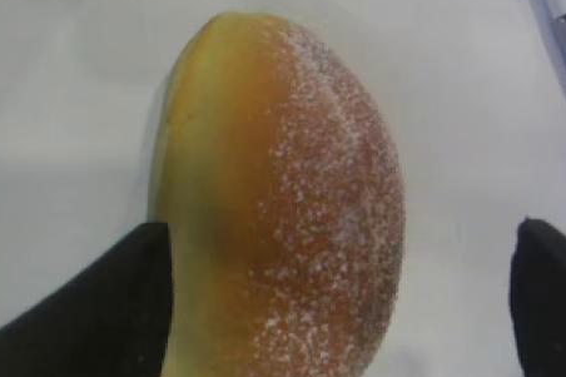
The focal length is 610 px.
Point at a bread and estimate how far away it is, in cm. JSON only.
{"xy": [276, 191], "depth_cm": 13.1}
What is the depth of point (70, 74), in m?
0.202
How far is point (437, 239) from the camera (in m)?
0.186
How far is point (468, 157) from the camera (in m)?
0.186
